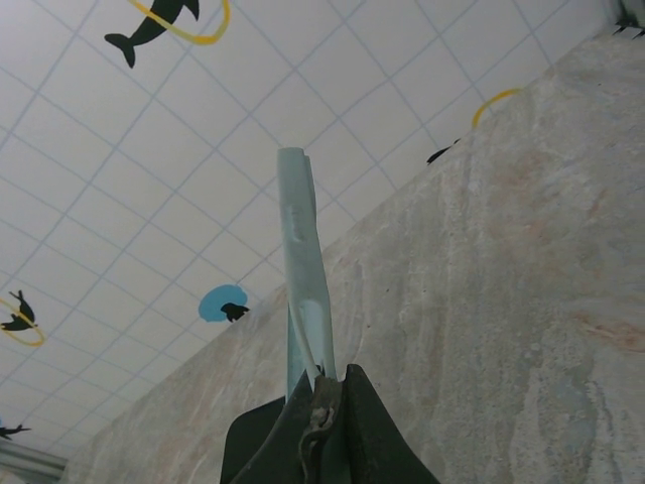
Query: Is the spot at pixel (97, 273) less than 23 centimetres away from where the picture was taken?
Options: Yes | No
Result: No
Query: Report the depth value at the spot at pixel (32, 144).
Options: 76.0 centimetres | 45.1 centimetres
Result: 45.1 centimetres
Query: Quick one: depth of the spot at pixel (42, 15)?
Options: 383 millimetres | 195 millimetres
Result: 383 millimetres
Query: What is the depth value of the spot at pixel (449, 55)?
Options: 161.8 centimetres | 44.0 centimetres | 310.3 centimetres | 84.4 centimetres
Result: 44.0 centimetres
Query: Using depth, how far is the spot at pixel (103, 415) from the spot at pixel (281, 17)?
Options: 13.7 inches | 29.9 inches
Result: 29.9 inches
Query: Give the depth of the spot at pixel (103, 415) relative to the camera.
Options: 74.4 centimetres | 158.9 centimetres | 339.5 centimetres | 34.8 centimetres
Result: 74.4 centimetres
